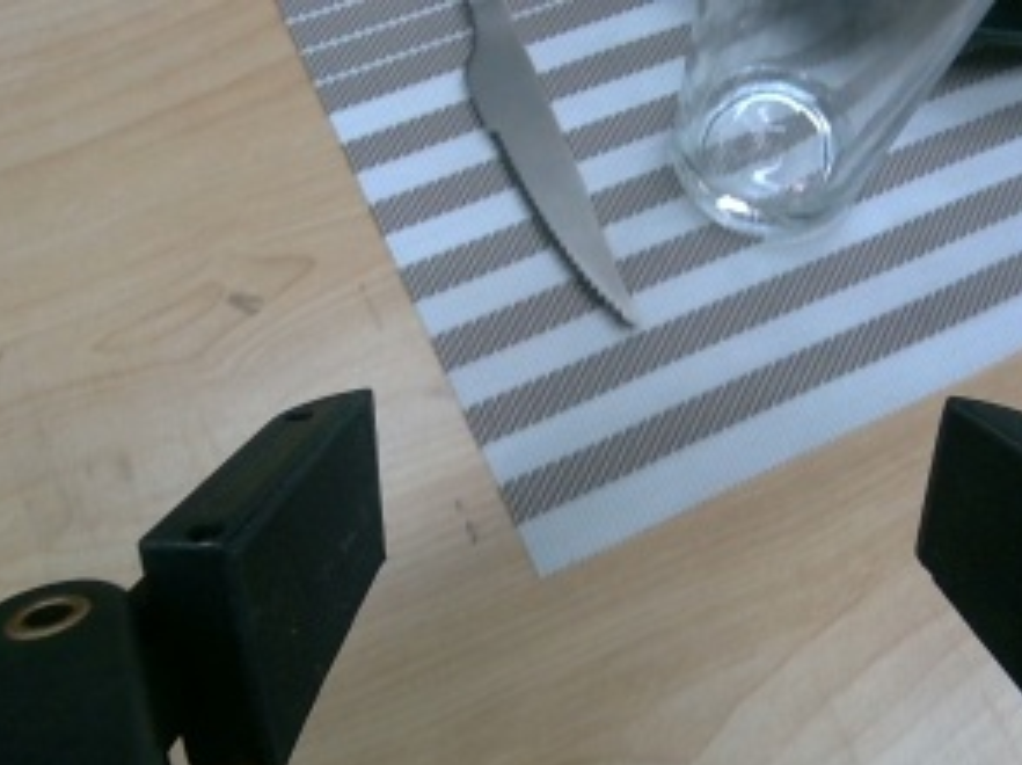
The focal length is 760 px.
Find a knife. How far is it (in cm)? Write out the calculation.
Location: (544, 165)
Endpoints: (512, 179), (572, 153)
Size in pixels = √((572 − 512)² + (179 − 153)²) = 65 px
Physical size ≈ 2.0 cm
Distance from the camera = focal length × physical size ÷ size in pixels = 760 × 2.0 ÷ 65 = 23.4 cm
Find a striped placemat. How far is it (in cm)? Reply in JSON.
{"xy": [891, 297], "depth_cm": 21.5}
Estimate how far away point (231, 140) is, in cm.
22.2
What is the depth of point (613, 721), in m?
0.181
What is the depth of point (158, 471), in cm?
19.3
